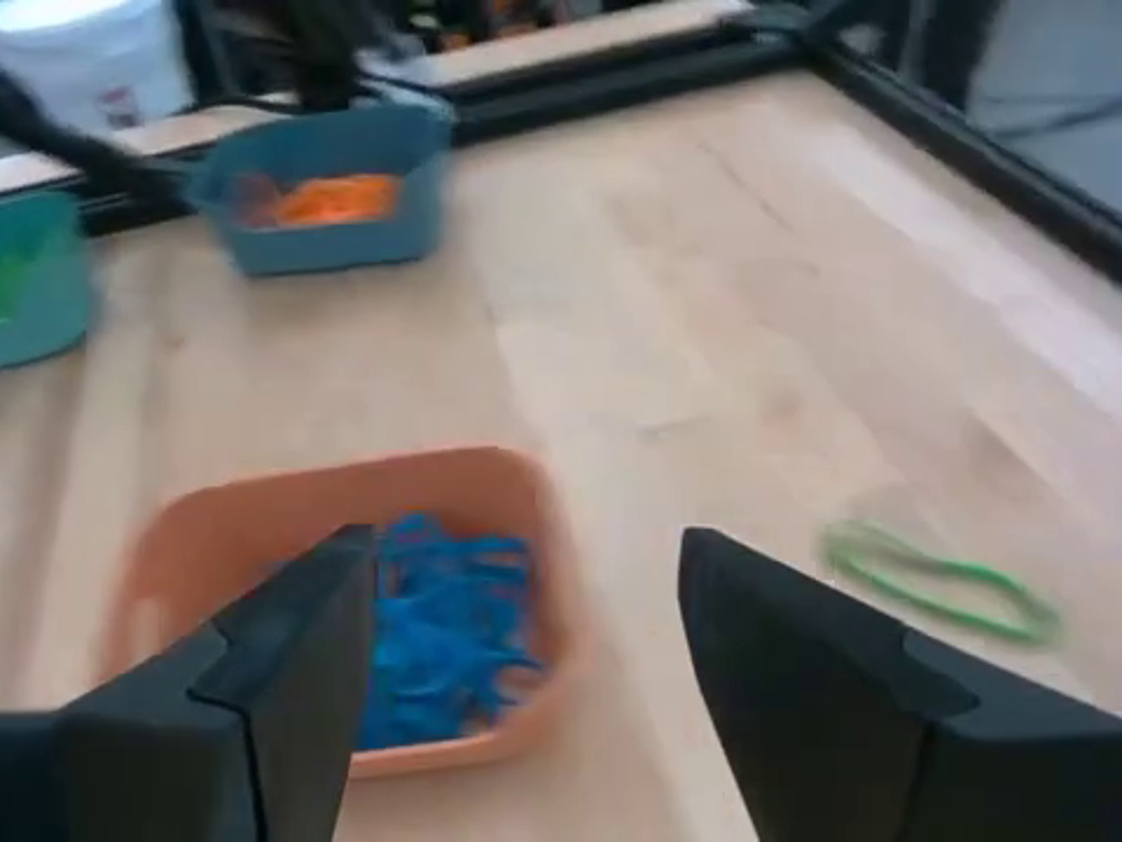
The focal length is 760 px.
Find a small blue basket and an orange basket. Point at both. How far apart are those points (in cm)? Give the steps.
Small blue basket: at (379, 139), depth ≈ 49.8 cm
Orange basket: at (234, 527), depth ≈ 29.6 cm
Offset in the image plane ≈ 23.0 cm
Depth offset = 49.8 − 29.6 = 20.2 cm
Straight-line distance = √(offset in the image plane² + depth offset²) = √(23.0² + 20.2²) = 30.6 cm
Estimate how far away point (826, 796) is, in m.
0.072
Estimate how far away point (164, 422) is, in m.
0.404
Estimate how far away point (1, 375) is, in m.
0.454
